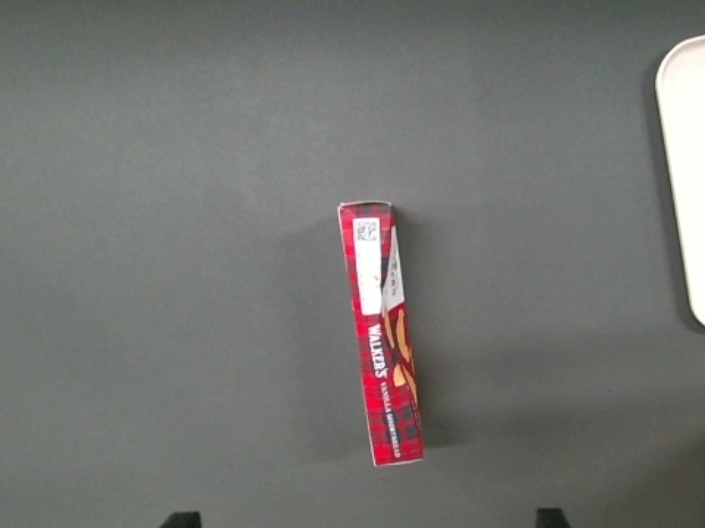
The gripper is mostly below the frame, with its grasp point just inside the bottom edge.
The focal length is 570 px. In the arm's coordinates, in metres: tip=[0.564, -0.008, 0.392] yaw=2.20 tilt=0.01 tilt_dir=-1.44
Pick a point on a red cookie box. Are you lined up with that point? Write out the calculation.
Red cookie box: pixel (384, 335)
Going straight down, the gripper lands at: (392, 337)
Error right in the image ≈ -0.006 m
Error up in the image ≈ 0.004 m
Image right, in the arm's axes = (cos(yaw), sin(yaw)) = (cos(2.20), sin(2.20)) = (-0.589, 0.808)
Image up, in the arm's axes = (-sin(yaw), cos(yaw)) = (-0.808, -0.589)
Move = error right · image right + error up · image up = -0.006 · (-0.589, 0.808) + 0.004 · (-0.808, -0.589) = (0.000, -0.007) m
Goal = tip + move = (0.564, -0.008) + (0.000, -0.007) = (0.564, -0.015) m
Length of the move = √(0.000² + (-0.007)²) = 0.007 m
Lined up (within 0.02 m)? 0.007 < 0.02, so yes
